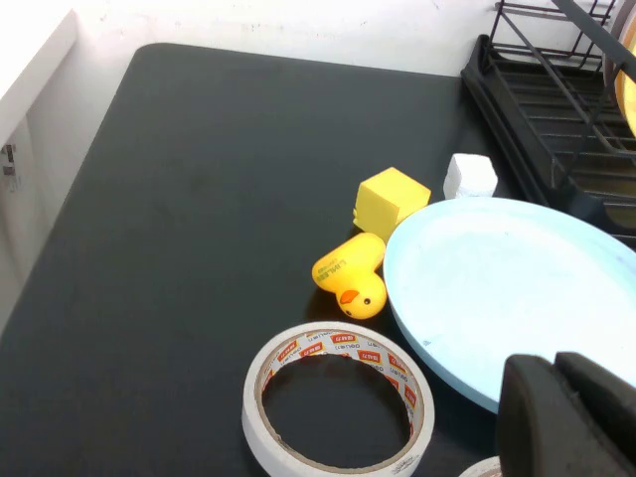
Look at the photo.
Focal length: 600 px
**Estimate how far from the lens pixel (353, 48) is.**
Looks like 68.1 cm.

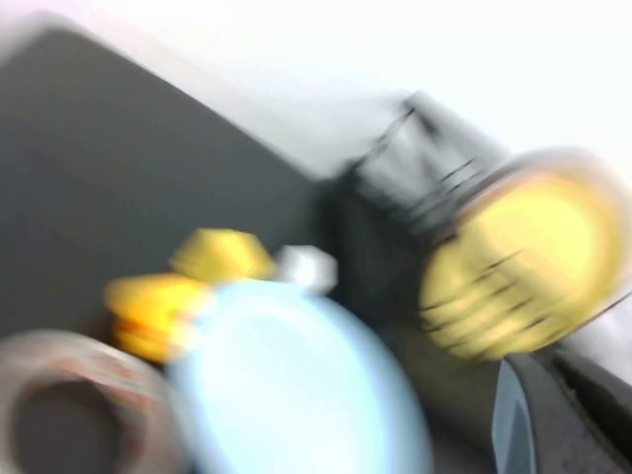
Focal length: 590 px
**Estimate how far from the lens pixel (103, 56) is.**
Looks like 61.2 cm.

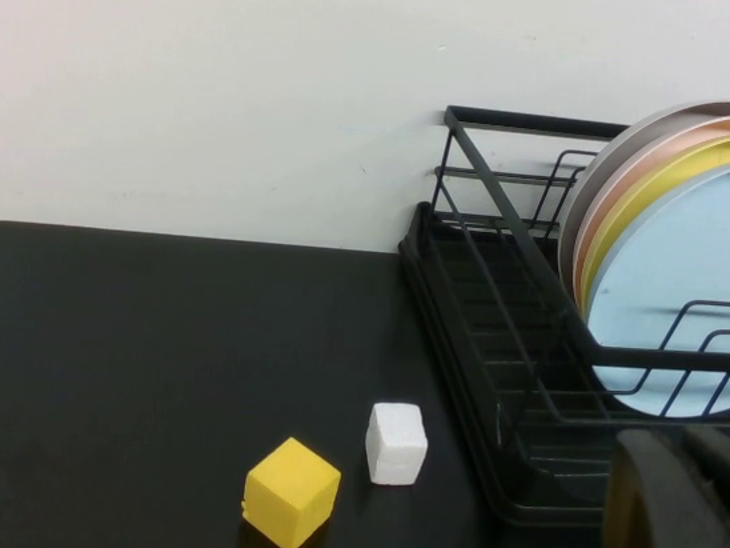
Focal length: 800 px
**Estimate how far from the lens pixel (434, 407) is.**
Looks like 56.1 cm.

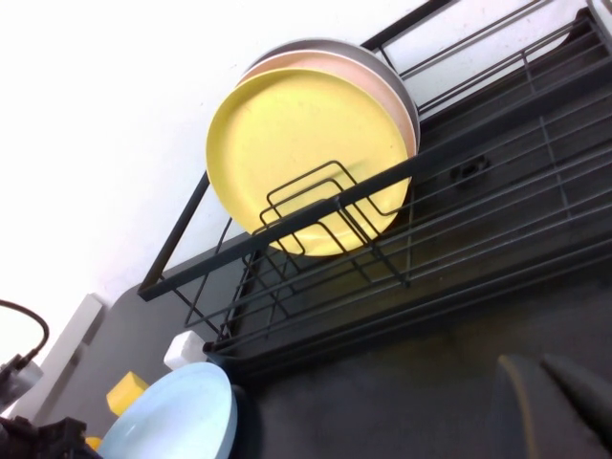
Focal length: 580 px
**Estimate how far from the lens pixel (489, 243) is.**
Looks like 47.1 cm.

